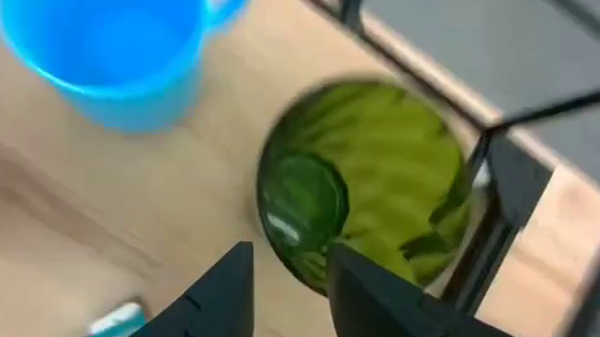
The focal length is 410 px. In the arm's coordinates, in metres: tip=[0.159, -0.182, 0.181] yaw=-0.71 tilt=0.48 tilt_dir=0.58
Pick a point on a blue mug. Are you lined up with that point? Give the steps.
Blue mug: pixel (101, 36)
Going straight down, the gripper lands at: (242, 242)
Offset right in the picture ≈ -0.087 m
Offset up in the picture ≈ 0.121 m
Picture right, in the arm's axes = (cos(yaw), sin(yaw)) = (cos(-0.71), sin(-0.71)) = (0.758, -0.652)
Picture up, in the arm's axes = (-sin(yaw), cos(yaw)) = (0.652, 0.758)
Move = offset right · picture right + offset up · picture up = -0.087 · (0.758, -0.652) + 0.121 · (0.652, 0.758) = (0.013, 0.148) m
Goal = tip + move = (0.159, -0.182) + (0.013, 0.148) = (0.172, -0.034) m
Length of the move = √(0.013² + 0.148²) = 0.149 m
Lined up (within 0.02 m)? 0.149 ≥ 0.02, so no
